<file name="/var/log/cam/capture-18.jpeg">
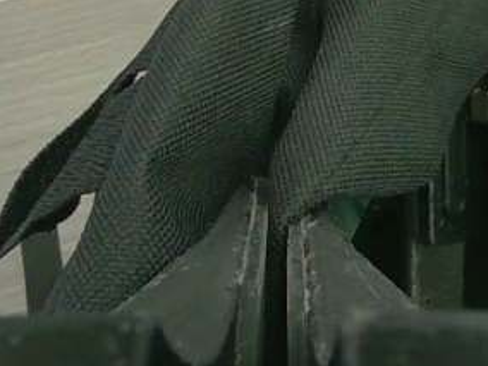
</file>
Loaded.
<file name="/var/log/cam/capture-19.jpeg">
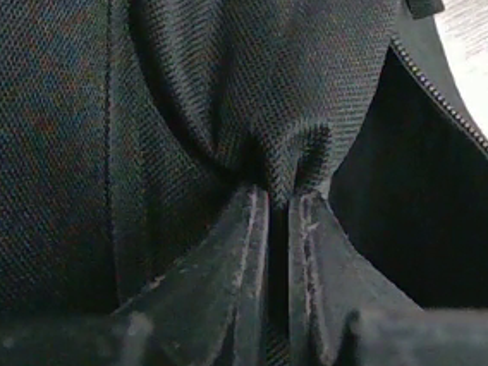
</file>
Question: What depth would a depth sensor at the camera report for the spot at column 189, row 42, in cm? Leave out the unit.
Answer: 14.9

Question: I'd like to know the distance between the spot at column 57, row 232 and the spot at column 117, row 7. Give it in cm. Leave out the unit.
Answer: 4.4

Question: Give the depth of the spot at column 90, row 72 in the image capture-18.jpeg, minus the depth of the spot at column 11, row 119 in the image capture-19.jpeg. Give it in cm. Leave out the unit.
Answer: 48.9

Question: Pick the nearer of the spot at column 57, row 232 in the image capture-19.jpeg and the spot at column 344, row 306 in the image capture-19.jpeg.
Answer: spot at column 344, row 306 in the image capture-19.jpeg

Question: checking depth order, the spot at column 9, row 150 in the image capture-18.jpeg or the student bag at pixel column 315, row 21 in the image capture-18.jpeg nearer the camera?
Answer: student bag at pixel column 315, row 21 in the image capture-18.jpeg

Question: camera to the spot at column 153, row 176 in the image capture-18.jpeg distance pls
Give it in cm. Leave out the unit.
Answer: 12.8

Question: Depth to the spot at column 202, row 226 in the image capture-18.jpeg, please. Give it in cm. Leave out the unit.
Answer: 13.3

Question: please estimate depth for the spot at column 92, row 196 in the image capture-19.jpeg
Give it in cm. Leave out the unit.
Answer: 14.2

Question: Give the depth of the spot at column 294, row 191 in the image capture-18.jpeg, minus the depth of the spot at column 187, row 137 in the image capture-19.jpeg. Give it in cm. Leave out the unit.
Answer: -2.4

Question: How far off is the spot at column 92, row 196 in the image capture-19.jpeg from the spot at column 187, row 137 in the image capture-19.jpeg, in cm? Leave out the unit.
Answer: 2.2

